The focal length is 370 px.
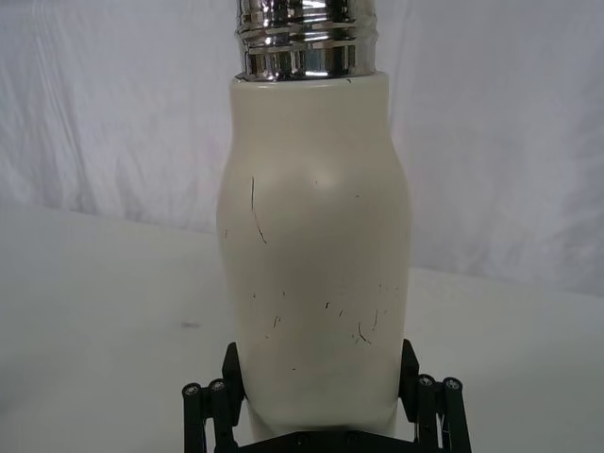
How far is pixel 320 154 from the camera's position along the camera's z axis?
0.105 m

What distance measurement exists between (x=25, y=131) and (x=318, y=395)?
0.749 metres

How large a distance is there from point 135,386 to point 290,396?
0.600 ft

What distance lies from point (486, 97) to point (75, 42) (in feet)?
1.833

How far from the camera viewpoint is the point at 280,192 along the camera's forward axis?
0.351 ft

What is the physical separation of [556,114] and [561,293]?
171 mm

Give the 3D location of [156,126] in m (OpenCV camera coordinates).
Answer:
(-0.216, -0.154, 0.538)

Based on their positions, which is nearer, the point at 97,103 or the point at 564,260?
the point at 564,260

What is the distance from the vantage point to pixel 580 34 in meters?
0.321

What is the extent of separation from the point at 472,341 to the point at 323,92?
27.0cm

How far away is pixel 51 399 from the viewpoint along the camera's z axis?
0.262m

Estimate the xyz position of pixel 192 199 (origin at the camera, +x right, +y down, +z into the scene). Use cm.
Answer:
(-17.1, -5.0, 56.7)

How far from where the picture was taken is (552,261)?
0.411 meters

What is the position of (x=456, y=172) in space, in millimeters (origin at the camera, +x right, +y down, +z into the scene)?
(165, -66, 403)

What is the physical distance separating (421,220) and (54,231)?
1.648 feet

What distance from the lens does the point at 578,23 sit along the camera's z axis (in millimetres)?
319

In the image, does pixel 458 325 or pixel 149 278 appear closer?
pixel 458 325

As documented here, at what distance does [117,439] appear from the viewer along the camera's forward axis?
0.759 feet

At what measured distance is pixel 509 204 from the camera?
40.0 cm

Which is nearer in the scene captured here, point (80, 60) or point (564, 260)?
point (564, 260)

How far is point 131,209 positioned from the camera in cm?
62.9

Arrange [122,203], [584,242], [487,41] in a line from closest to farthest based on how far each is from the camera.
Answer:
[487,41]
[584,242]
[122,203]

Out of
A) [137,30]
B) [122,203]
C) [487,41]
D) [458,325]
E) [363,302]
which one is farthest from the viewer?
[122,203]
